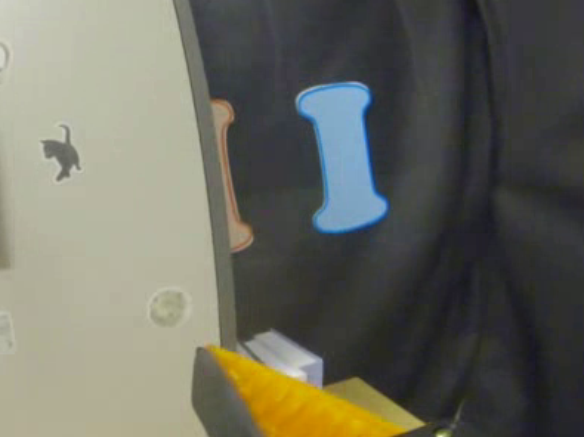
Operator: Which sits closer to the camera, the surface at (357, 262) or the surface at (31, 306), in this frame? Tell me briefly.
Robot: Closer: the surface at (31, 306)
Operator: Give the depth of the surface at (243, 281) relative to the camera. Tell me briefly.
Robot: Close to 90.3 cm.
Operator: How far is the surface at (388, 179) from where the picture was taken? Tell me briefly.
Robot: Depth: 97.0 cm.
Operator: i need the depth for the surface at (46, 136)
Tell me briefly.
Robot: Roughly 37.6 cm from the viewpoint.
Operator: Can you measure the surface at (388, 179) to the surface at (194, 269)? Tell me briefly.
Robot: Close to 61.4 cm.
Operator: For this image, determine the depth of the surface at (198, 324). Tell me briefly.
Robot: 45.4 cm, roughly.
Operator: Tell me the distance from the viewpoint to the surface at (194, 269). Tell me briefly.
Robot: The depth is 44.9 cm.
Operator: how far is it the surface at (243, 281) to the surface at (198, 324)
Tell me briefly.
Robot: Roughly 44.9 cm in a straight line.
